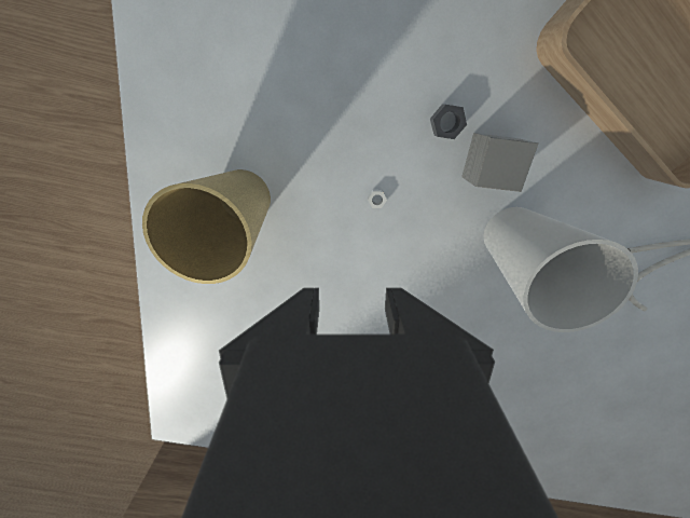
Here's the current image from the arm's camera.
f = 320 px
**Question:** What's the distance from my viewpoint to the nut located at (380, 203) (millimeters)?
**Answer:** It's roughly 313 mm from the lens.

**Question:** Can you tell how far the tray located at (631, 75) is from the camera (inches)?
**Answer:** Maybe 10.4 in.

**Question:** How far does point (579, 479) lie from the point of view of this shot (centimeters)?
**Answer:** The depth is 50.8 cm.

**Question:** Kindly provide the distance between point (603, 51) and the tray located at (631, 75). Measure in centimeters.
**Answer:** roughly 3.3 cm

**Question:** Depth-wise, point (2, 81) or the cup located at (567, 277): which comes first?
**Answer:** The nearer one is the cup located at (567, 277).

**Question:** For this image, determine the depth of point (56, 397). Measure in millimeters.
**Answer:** Somewhere near 1664 mm.

